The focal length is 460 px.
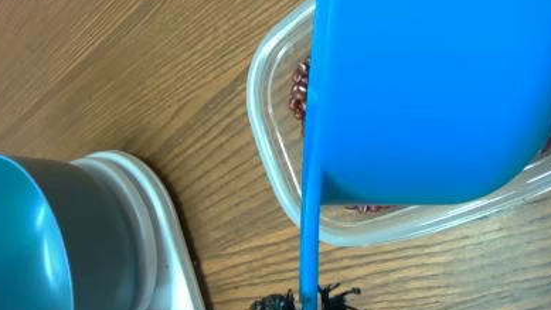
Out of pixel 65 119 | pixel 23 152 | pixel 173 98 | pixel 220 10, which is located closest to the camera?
pixel 220 10

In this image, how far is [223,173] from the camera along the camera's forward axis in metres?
0.350

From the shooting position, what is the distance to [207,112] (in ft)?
1.168

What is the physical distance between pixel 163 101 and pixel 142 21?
0.232 feet

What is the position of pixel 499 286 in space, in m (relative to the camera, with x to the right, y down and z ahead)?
(0.122, 0.072, 0.239)

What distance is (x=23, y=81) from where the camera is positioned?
510 mm

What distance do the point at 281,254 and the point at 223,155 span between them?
8.6cm

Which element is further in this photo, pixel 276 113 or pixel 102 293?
pixel 102 293

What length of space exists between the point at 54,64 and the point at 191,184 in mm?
217

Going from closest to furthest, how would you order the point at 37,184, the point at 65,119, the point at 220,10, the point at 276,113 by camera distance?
1. the point at 276,113
2. the point at 37,184
3. the point at 220,10
4. the point at 65,119

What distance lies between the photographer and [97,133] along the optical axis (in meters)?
0.438

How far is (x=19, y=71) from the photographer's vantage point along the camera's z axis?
0.515 meters

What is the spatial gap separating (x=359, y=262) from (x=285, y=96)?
0.389ft

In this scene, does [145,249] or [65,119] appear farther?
[65,119]

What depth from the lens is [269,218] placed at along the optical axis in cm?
32.8

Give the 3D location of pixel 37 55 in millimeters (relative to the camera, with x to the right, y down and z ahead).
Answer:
(-242, -102, 490)

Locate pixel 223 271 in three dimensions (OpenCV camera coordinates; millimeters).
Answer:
(-39, 89, 357)

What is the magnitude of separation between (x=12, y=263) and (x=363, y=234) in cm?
33.7

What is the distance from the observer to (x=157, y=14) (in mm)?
381

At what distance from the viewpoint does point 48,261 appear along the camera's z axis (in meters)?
0.419

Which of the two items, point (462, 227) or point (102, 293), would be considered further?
point (102, 293)

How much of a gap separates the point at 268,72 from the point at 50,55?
0.333 m

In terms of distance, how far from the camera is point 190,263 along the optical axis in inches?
14.29
